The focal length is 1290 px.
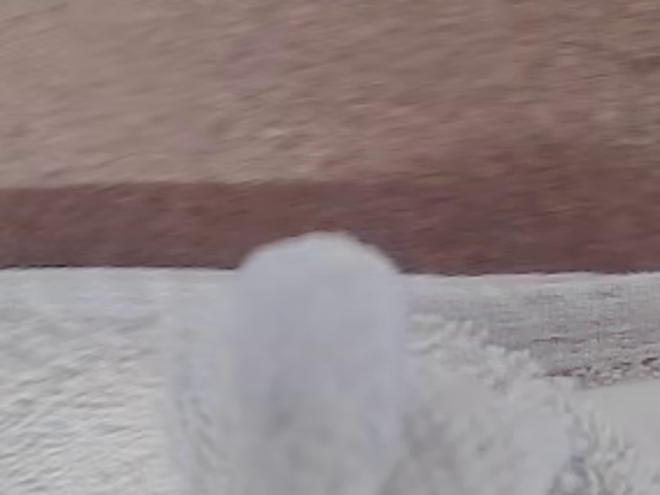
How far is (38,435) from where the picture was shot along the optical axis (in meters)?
0.143

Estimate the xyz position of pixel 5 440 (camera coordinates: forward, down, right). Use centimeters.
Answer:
(14.3, 2.2, -3.8)

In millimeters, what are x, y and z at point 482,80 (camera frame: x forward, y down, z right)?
(181, -24, 22)

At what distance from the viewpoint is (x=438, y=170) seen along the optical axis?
182mm

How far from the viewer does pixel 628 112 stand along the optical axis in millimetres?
180

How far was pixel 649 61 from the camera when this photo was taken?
179 mm

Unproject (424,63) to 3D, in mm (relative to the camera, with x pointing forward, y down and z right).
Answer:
(181, -26, 13)

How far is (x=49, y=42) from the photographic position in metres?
0.184

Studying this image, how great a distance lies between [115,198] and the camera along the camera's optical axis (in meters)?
0.185

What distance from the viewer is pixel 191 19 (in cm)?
18.3

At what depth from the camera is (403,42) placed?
18.1 centimetres

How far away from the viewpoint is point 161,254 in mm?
185
